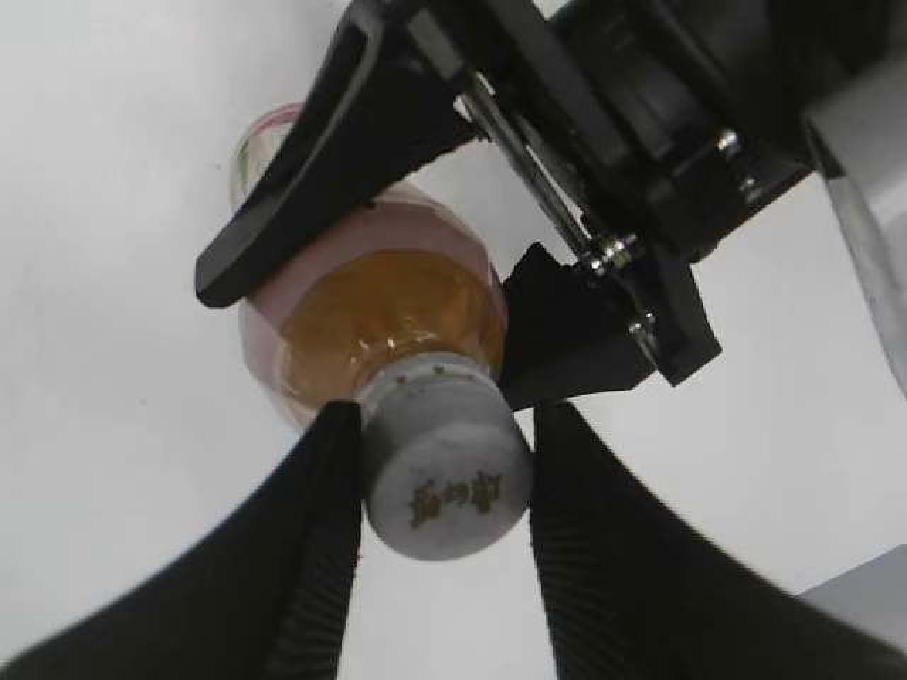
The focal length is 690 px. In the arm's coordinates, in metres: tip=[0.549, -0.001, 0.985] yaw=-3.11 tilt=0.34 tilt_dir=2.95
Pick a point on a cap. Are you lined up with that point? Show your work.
Cap: pixel (447, 480)
Spot straight below the gripper: (450, 460)
Offset right in the picture: about -0.004 m
Offset up in the picture: about 0.004 m
Picture right, in the arm's axes = (cos(yaw), sin(yaw)) = (cos(-3.11), sin(-3.11)) = (-1.000, -0.032)
Picture up, in the arm's axes = (-sin(yaw), cos(yaw)) = (0.032, -1.000)
Move = offset right * picture right + offset up * picture up = -0.004 * (-1.000, -0.032) + 0.004 * (0.032, -1.000) = (0.004, -0.004) m
Target = tip + move = (0.549, -0.001) + (0.004, -0.004) = (0.553, -0.005) m
Length of the move = sqrt(0.004^2 + (-0.004)^2) = 0.006 m
Lined up (within 0.02 m)? 0.006 < 0.02, so yes
